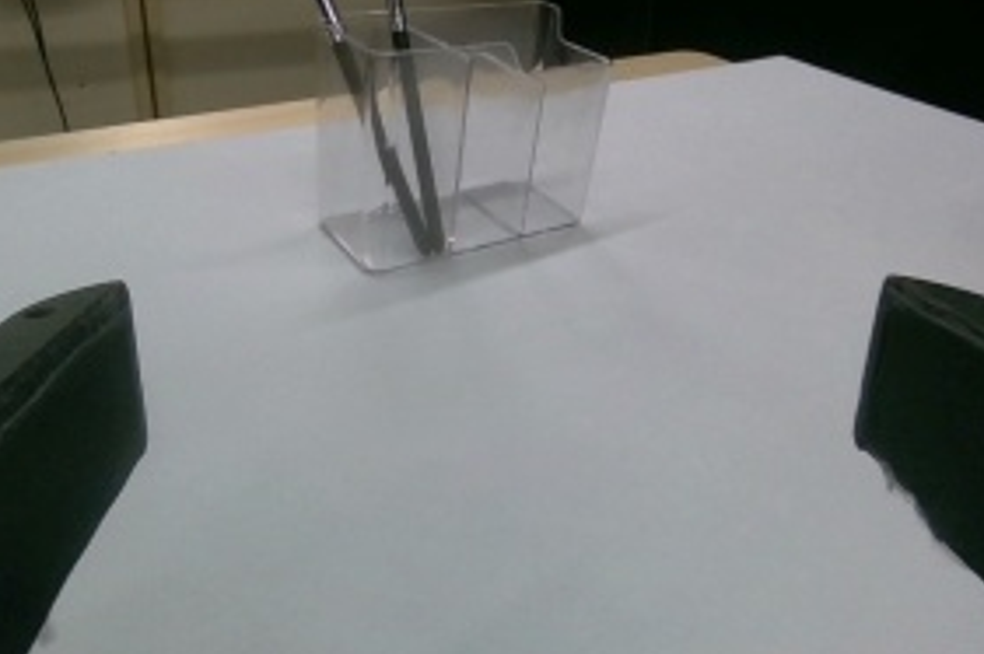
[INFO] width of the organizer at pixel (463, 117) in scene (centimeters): 13.2
